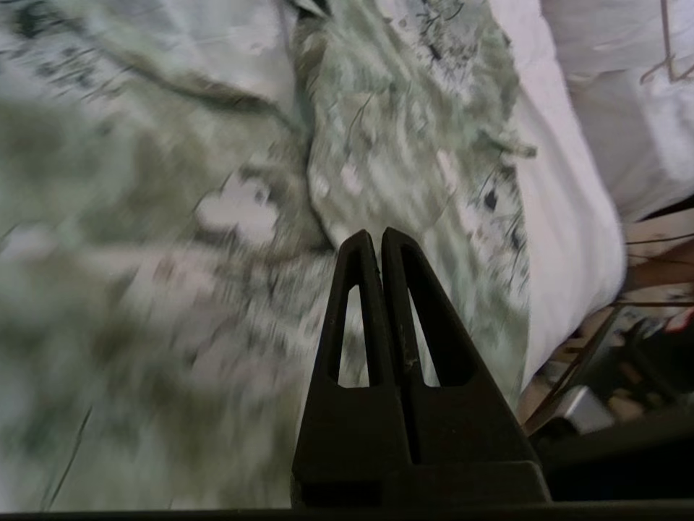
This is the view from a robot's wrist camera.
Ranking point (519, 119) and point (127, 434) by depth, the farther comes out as point (519, 119).
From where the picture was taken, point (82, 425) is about 21.8 centimetres away.
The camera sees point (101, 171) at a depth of 24.6 centimetres.
